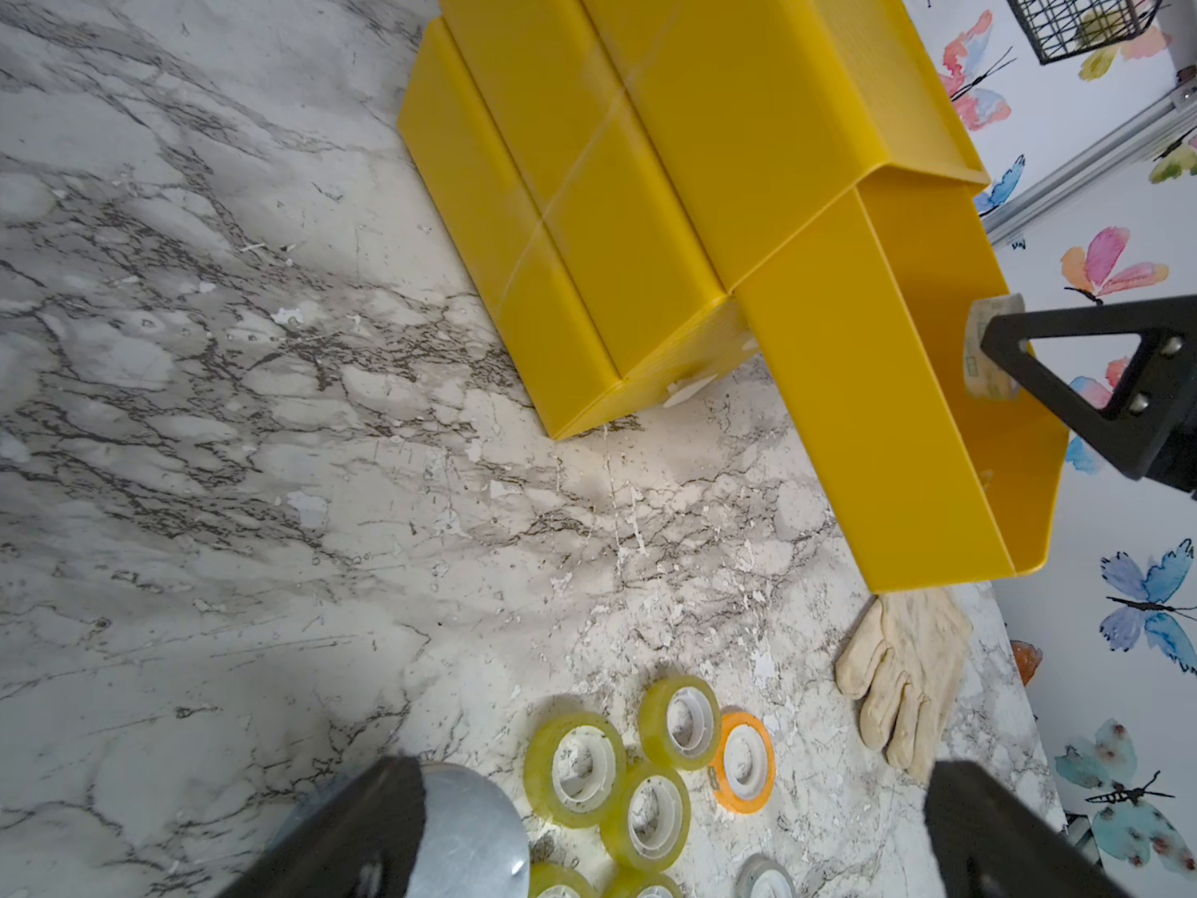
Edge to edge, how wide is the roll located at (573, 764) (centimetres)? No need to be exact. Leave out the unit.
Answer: 5
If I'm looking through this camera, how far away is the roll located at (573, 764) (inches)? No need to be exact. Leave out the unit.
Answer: 10
